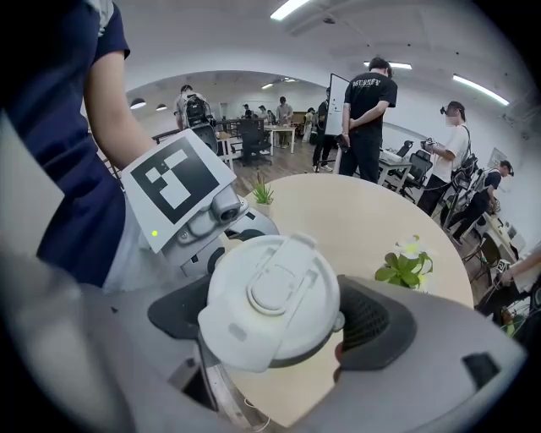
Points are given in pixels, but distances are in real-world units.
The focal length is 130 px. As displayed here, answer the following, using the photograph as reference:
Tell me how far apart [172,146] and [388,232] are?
0.556 meters

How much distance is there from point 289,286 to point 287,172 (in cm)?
252.6

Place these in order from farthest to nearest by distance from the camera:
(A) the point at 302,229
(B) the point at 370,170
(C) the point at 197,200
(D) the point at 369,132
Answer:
(B) the point at 370,170 > (D) the point at 369,132 > (A) the point at 302,229 > (C) the point at 197,200

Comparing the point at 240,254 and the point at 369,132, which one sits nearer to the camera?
the point at 240,254

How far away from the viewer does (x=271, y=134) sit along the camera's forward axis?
276.7 cm

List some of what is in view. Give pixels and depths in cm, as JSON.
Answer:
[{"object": "white flip-top lid", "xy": [271, 296], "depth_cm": 6.7}]

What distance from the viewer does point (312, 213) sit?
0.420 meters

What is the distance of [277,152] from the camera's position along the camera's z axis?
11.083 feet

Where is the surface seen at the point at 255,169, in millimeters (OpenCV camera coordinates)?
(-387, -921, 2544)

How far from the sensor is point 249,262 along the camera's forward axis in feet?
0.260

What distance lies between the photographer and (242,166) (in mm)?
2677

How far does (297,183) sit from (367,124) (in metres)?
0.909

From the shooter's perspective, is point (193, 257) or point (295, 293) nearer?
point (295, 293)

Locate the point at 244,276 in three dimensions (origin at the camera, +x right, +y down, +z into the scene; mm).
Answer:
(-18, 39, 73)

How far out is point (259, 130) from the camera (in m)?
2.625

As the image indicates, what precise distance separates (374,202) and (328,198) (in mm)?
225

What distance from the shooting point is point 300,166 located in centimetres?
266.2

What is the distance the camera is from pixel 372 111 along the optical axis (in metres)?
0.679
